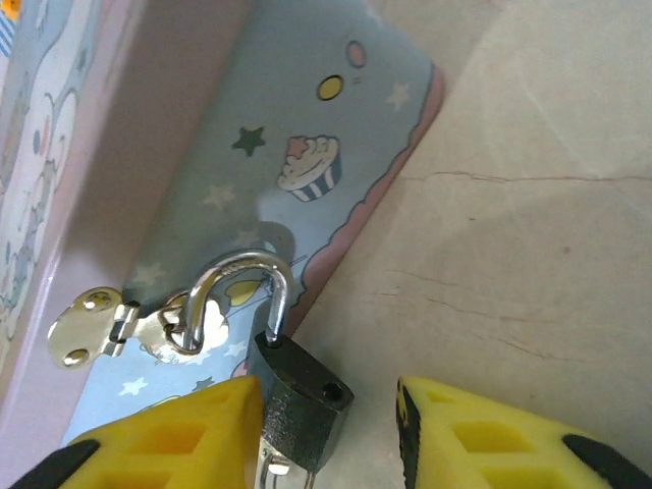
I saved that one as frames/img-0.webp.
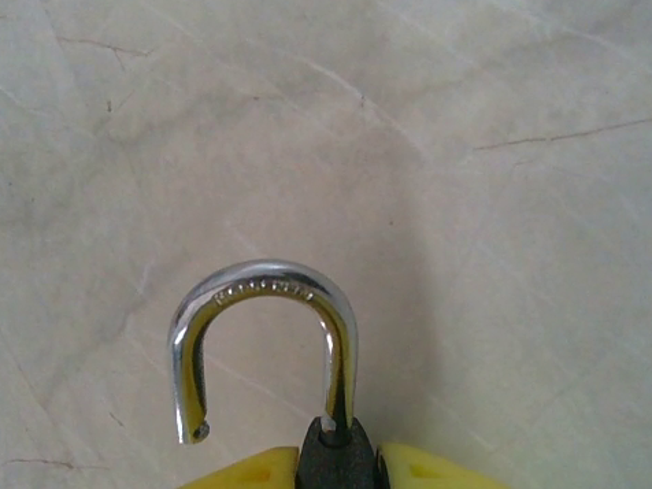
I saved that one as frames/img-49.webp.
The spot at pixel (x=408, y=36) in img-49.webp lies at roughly 0.087 metres from the camera.
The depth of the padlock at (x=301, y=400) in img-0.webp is 0.096 metres.
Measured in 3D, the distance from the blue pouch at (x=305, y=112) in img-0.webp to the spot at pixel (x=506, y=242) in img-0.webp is 0.052 metres.
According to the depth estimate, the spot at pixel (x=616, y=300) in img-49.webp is 0.077 metres from the camera.
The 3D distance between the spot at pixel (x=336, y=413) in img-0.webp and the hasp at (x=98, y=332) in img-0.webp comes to 0.056 metres.
